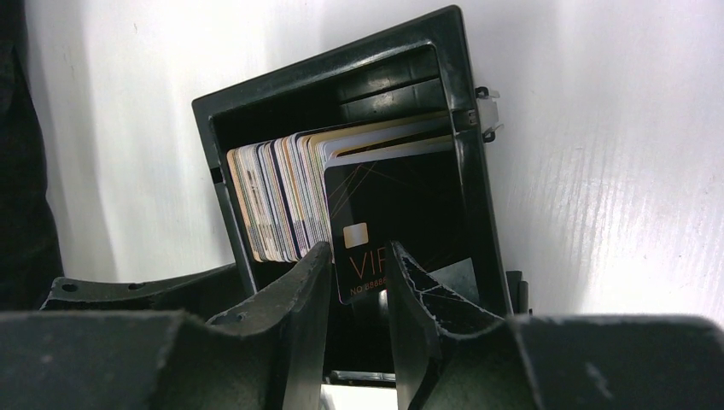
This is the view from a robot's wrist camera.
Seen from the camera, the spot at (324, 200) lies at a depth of 14.5 cm.
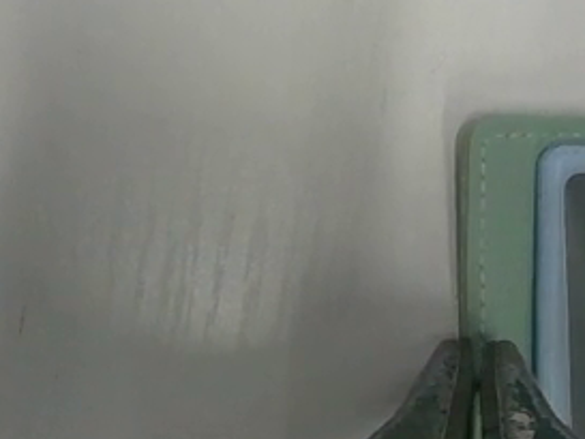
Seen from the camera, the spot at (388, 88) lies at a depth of 14.6 cm.
